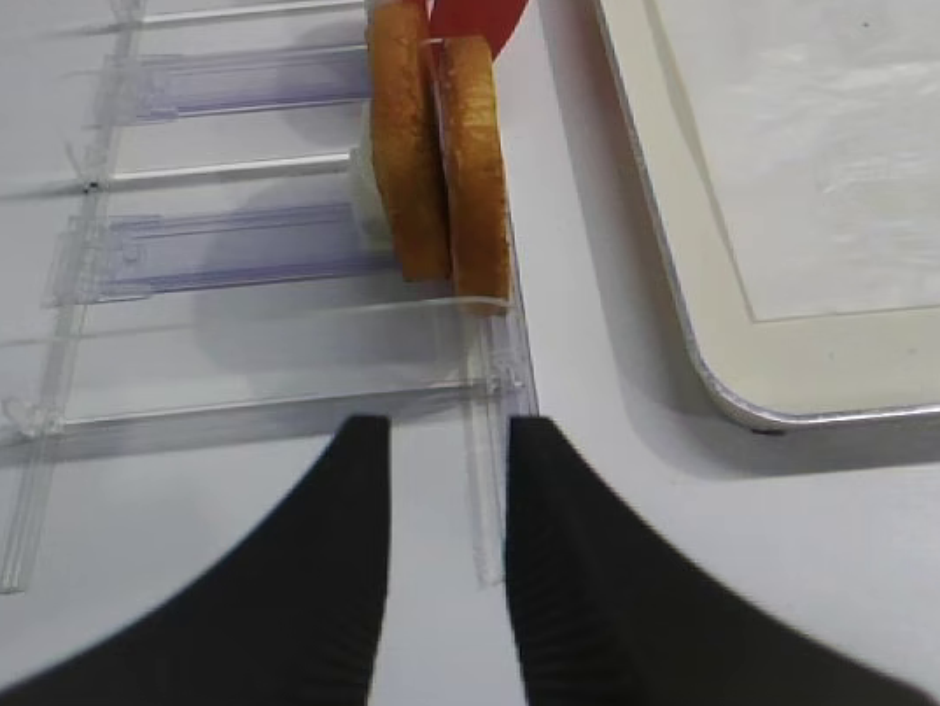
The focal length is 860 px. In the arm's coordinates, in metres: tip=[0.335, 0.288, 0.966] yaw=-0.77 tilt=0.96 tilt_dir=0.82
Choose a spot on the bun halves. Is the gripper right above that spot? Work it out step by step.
Bun halves: at (445, 142)
Spot straight below the gripper: (460, 677)
Offset right in the picture ~ -0.001 m
Offset up in the picture ~ 0.133 m
Picture right, in the arm's axes = (cos(yaw), sin(yaw)) = (cos(-0.77), sin(-0.77)) = (0.718, -0.696)
Picture up, in the arm's axes = (-sin(yaw), cos(yaw)) = (0.696, 0.718)
Move = offset right * picture right + offset up * picture up = -0.001 * (0.718, -0.696) + 0.133 * (0.696, 0.718) = (0.092, 0.096) m
Target = tip + move = (0.335, 0.288) + (0.092, 0.096) = (0.427, 0.384) m
Distance to move = sqrt(0.092**2 + 0.096**2) = 0.133 m
Lined up (within 0.02 m)? 0.133 >= 0.02, so no
